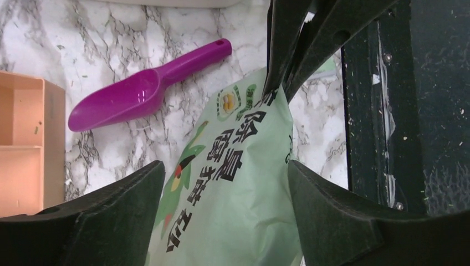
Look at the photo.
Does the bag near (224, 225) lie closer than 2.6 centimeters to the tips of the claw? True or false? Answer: False.
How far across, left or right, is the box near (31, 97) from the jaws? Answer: Left by 10.5 inches.
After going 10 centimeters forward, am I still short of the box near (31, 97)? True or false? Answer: True.
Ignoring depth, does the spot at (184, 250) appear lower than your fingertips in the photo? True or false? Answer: True.
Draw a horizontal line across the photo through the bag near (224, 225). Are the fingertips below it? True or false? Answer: False.
